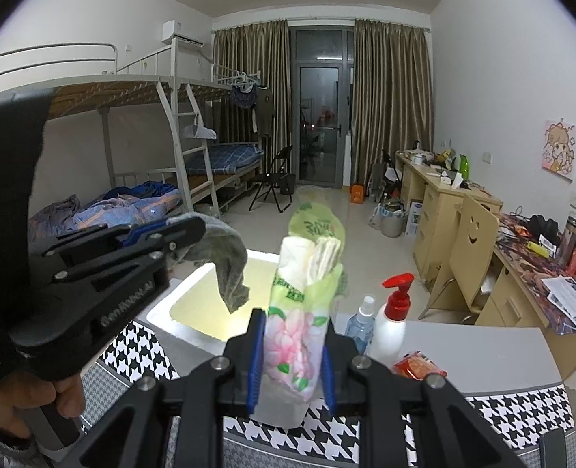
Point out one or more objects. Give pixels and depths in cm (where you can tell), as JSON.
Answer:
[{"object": "small clear spray bottle", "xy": [360, 324]}, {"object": "tissue pack", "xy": [304, 300], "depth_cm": 10.6}, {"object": "foam box", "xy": [160, 314], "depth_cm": 23.2}, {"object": "white pump bottle", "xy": [391, 320], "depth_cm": 24.5}, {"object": "red packet", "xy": [419, 366], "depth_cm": 30.5}]

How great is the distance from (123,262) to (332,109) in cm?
386.6

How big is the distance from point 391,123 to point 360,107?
0.49 metres

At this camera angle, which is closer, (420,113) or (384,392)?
(384,392)

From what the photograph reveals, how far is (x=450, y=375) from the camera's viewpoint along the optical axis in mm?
297

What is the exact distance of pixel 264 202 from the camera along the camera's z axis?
326.1cm

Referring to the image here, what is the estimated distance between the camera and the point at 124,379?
291 millimetres

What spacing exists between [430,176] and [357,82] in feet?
6.85

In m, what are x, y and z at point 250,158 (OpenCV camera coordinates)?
(-0.512, -1.025, 3.253)

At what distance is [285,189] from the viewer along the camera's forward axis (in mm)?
3383

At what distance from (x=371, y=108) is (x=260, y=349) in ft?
12.09

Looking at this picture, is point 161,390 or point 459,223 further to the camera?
point 459,223

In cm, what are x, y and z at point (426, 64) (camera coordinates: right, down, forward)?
(194.8, -248.0, 253.0)

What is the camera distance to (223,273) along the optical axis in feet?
0.76

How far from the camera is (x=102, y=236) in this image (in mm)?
135

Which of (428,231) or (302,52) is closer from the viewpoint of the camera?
(428,231)

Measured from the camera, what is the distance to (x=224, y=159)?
310.0 centimetres

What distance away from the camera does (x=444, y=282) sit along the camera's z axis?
1248 mm
